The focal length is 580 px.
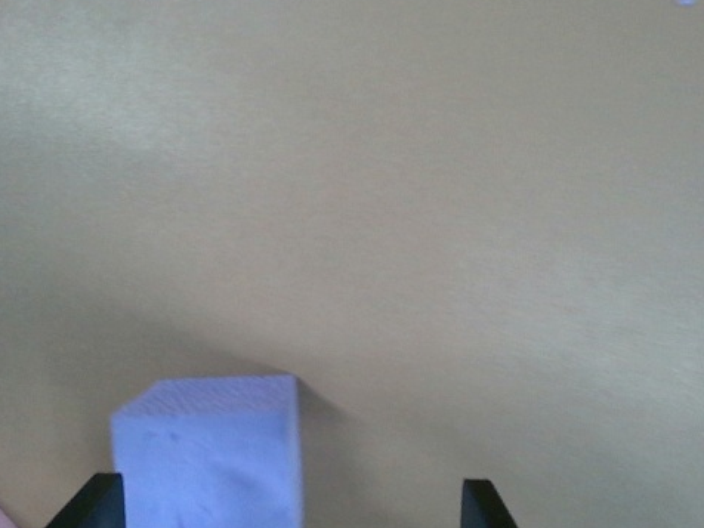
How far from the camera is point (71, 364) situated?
24.3 cm

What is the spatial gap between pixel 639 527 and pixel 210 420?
0.664 feet

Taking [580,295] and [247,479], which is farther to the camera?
[580,295]

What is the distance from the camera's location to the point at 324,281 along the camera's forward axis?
0.811ft

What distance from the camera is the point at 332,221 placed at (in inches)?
9.71

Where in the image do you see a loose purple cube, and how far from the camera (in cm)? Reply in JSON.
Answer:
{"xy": [212, 481], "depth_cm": 18.5}

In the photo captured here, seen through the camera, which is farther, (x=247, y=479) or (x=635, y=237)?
(x=635, y=237)

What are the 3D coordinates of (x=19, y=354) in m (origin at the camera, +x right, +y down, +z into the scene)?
(-0.145, 0.039, 0.242)

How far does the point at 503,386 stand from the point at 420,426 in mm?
40

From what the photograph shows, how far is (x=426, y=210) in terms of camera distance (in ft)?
0.81

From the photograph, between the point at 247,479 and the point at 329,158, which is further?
the point at 329,158

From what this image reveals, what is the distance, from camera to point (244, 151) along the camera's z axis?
0.24 meters

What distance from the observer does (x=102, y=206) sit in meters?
0.24

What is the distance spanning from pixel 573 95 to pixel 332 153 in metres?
0.11

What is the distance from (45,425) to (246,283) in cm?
10.9

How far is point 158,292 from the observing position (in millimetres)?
244

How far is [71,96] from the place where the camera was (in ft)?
0.79

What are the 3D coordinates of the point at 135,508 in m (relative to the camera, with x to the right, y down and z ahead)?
(-0.072, 0.082, 0.184)
